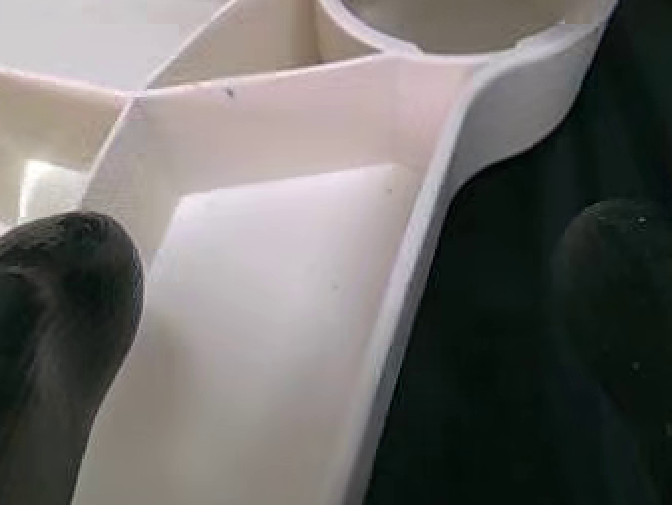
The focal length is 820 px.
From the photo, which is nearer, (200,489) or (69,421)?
(69,421)

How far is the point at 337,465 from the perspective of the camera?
101 millimetres

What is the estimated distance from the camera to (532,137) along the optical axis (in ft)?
0.47

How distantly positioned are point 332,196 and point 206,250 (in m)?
0.02

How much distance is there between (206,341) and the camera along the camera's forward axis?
0.13m

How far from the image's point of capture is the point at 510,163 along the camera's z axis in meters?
0.15

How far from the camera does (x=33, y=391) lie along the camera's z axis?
6.6cm

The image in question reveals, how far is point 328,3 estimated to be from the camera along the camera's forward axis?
125 mm

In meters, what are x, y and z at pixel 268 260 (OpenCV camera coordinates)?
(-0.011, 0.001, 0.135)

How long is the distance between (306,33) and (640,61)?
6.2 centimetres

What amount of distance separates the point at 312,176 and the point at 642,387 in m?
0.07

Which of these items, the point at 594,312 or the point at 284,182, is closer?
the point at 594,312

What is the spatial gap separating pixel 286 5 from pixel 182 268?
0.164 ft

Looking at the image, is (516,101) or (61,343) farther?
(516,101)

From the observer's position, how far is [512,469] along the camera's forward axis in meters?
0.12

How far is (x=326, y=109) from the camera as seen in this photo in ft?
0.42

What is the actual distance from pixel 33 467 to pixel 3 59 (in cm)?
11.5

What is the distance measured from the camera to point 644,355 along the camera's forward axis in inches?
3.31

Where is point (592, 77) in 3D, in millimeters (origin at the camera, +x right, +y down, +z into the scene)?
(47, -33, 153)

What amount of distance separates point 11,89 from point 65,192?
2.0cm

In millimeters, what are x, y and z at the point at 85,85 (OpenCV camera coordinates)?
(-40, -27, 127)
